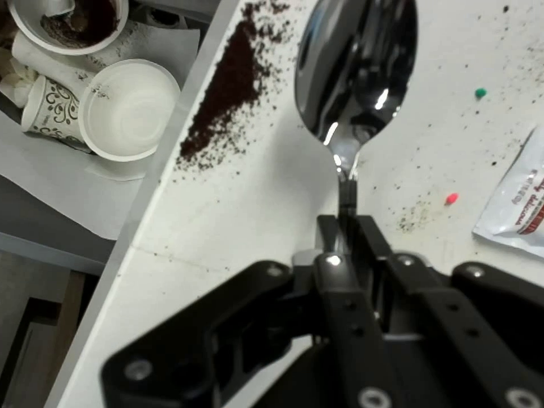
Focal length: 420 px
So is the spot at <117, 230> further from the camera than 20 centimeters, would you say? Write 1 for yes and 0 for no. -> 1
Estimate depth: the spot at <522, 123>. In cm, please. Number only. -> 22.8
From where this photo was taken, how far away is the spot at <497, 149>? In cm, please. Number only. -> 23.1
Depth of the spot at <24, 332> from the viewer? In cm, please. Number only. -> 46.5
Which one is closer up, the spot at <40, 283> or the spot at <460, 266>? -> spot at <460, 266>
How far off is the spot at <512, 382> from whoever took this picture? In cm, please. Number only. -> 7.2
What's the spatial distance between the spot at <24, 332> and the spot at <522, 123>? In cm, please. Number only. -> 51.4
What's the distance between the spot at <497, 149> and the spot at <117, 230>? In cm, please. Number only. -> 48.0
